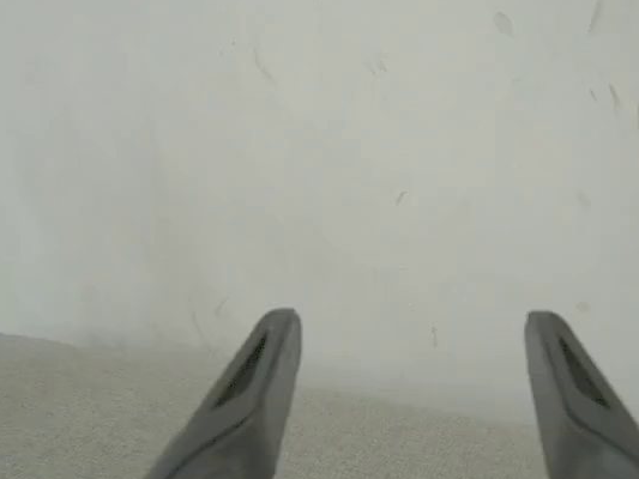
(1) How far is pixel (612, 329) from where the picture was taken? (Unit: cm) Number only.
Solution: 42.8
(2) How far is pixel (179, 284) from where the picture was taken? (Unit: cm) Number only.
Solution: 64.0
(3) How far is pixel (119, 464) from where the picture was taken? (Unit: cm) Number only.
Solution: 35.9
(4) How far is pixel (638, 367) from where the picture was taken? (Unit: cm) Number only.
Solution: 42.5
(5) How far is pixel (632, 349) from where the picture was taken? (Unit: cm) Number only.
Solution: 42.4
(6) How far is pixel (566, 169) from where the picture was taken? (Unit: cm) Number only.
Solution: 41.3
